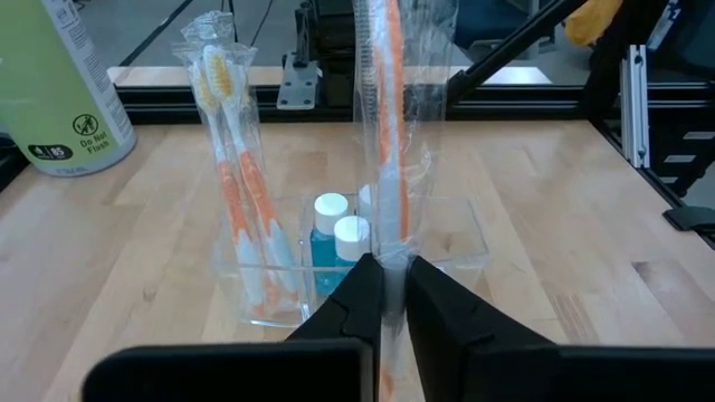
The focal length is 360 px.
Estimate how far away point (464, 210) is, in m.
0.38
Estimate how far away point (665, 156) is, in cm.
54.9
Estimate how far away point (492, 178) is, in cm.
41.6
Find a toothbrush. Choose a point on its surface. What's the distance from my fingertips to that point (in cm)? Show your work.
Where the fingertips would meet: at (394, 268), depth ≈ 11.0 cm
Toothbrush: at (259, 284), depth ≈ 26.6 cm
Forward = object depth − fingertip depth = 26.6 − 11.0 = 15.6 cm
Right of the fingertips ≈ -8.4 cm
Down from the fingertips ≈ 3.9 cm
Straight-line distance = √(forward² + right² + down²) = √(15.6² + (-8.4)² + 3.9²) = 18.1 cm
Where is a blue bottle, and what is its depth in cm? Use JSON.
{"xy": [331, 202], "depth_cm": 24.3}
